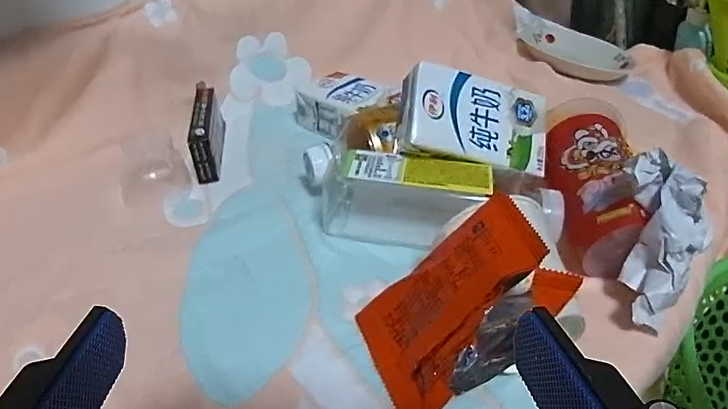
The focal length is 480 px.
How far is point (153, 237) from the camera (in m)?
0.347
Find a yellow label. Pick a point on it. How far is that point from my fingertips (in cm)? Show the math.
Where the fingertips would meet: at (319, 300), depth ~ 13.1 cm
Yellow label: at (462, 176), depth ~ 30.6 cm
Ahead = object depth - fingertip depth = 30.6 - 13.1 = 17.5 cm
Right of the fingertips ~ 9.3 cm
Down from the fingertips ~ -3.4 cm
Distance = sqrt(ahead**2 + right**2 + down**2) = sqrt(17.5**2 + 9.3**2 + (-3.4)**2) = 20.1 cm
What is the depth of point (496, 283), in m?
0.205
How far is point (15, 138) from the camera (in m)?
0.410
